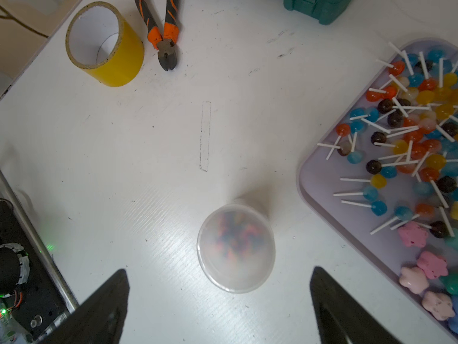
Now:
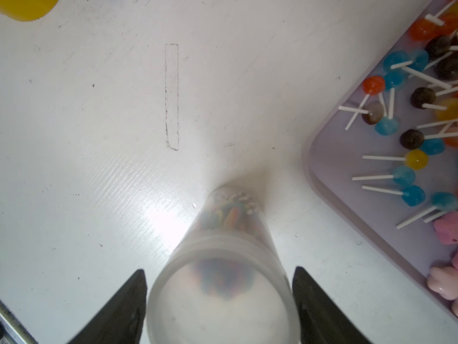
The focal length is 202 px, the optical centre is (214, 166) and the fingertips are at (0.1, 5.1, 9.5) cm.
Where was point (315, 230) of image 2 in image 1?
[308, 234]
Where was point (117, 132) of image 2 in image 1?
[166, 157]
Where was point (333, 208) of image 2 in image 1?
[320, 216]
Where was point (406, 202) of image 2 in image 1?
[374, 213]
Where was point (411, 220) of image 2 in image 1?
[380, 227]
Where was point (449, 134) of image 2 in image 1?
[398, 163]
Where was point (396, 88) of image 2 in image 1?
[358, 132]
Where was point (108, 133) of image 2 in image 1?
[160, 158]
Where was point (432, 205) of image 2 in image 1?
[395, 216]
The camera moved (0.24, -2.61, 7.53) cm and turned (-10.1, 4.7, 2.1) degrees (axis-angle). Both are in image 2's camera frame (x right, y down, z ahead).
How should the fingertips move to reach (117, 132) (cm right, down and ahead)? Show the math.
Same point in image 1: (166, 157)
Lens distortion: small
Without the rotation = (166, 157) rotated by (10.1, -4.7, -2.1) degrees = (146, 122)
Shift in x = 146 − 117 = 29 px
Pixels from centre = 146 − 214 = -68 px
Depth = (focal length × move right − pixels from centre × move ahead) ÷ shift = (202 × 0.24 − (-68) × 7.53) ÷ 29 = (48.48 − (-512.04)) ÷ 29 = 560.52 ÷ 29 = 19.3 cm
Right of the camera ≈ -9.2 cm
Down from the camera ≈ -3.1 cm
Offset = (right, down, depth) − fingertips = (-9.2, -3.1, 19.3) − (0.1, 5.1, 9.5) = (-9.3, -8.2, 9.8) cm
Between the fingers? no
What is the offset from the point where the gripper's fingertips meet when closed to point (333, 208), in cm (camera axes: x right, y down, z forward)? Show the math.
Same point in image 1: (320, 216)
Lens distortion: small
Without the rotation = (320, 216) rotated by (10.1, -4.7, -2.1) degrees = (298, 175)
Shift in x = 298 − 333 = -35 px
Pixels from centre = 298 − 214 = 84 px
Depth = (focal length × move right − pixels from centre × move ahead) ÷ shift = (202 × 0.24 − 84 × 7.53) ÷ (-35) = (48.48 − 632.52) ÷ (-35) = -584.04 ÷ (-35) = 16.7 cm
Right of the camera ≈ 9.9 cm
Down from the camera ≈ 3.2 cm
Offset = (right, down, depth) − fingertips = (9.9, 3.2, 16.7) − (0.1, 5.1, 9.5) = (9.8, -1.9, 7.2) cm
Between the fingers? no
